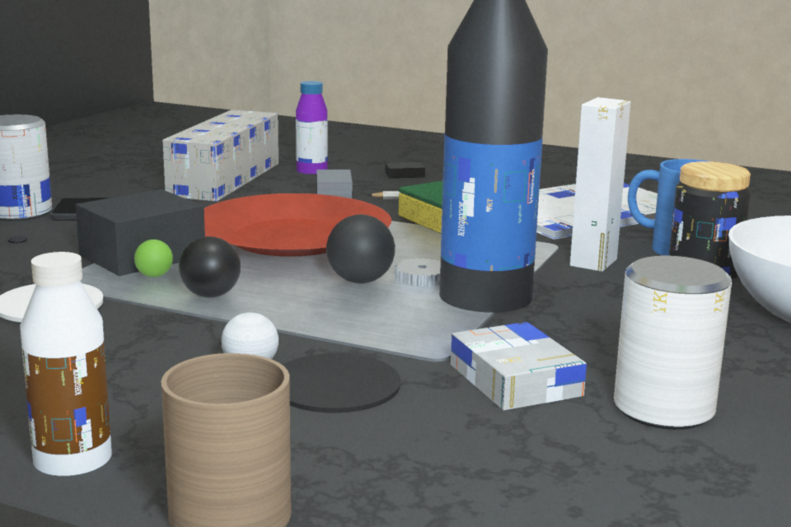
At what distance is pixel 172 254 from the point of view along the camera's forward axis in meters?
1.106

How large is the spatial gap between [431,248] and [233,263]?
0.840 feet

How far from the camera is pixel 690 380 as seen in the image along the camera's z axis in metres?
0.774

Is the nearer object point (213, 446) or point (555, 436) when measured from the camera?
point (213, 446)

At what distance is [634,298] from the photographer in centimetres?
77.6

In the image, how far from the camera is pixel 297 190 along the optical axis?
4.609ft

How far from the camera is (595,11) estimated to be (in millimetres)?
3660

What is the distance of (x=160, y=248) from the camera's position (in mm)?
1056

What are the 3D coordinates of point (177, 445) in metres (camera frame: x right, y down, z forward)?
(-0.124, 0.103, 0.625)

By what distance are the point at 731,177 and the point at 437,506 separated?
1.743 feet

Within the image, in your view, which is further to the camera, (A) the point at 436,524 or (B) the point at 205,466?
(A) the point at 436,524

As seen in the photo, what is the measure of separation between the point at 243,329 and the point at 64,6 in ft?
3.557

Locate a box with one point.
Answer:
[221,154]

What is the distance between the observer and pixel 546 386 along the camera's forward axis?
2.697 ft

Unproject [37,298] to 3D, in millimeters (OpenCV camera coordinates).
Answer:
(-223, 22, 686)

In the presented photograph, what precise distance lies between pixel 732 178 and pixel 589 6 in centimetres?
274.3

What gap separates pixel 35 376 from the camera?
693mm

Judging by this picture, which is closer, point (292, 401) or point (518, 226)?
point (292, 401)
